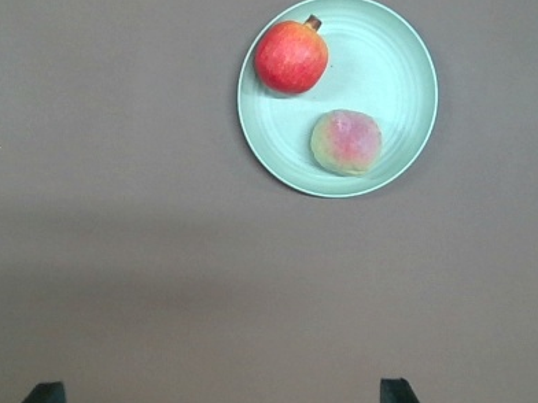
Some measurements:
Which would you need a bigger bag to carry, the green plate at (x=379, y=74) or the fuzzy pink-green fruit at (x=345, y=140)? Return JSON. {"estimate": "the green plate"}
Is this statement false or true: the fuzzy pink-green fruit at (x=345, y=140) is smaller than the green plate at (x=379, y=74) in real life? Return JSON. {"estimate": "true"}
